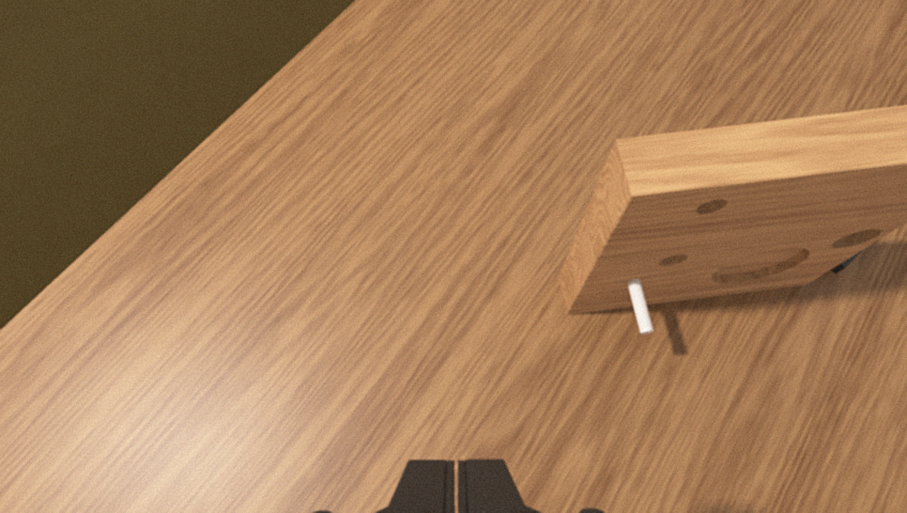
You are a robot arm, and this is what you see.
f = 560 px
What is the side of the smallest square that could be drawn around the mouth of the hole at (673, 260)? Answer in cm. 1.4 cm
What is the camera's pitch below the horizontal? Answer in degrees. 67 degrees
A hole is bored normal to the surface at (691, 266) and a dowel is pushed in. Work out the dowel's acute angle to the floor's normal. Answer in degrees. 90 degrees
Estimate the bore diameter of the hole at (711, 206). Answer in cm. 1.2 cm
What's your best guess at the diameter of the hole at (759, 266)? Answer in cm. 4.7 cm
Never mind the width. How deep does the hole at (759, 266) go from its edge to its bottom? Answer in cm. 0.5 cm
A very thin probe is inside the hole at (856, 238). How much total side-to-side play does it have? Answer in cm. 2.1 cm
